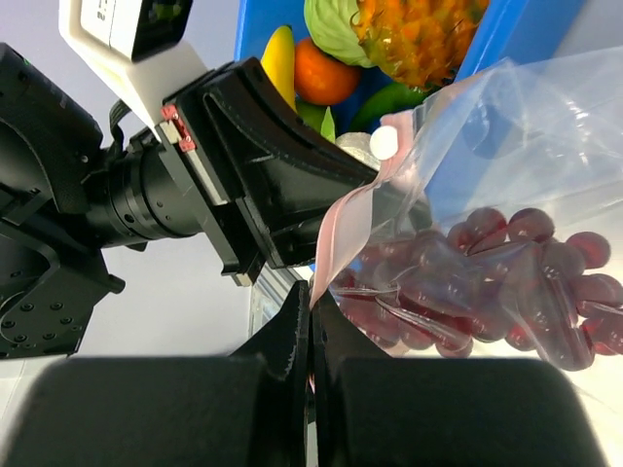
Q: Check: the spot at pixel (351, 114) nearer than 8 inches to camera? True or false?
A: false
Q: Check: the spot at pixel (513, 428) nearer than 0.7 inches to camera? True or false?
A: false
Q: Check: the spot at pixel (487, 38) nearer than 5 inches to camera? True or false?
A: false
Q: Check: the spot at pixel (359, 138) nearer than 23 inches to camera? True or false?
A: true
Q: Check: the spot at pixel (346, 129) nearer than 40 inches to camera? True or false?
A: true
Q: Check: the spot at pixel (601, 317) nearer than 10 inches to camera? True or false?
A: true
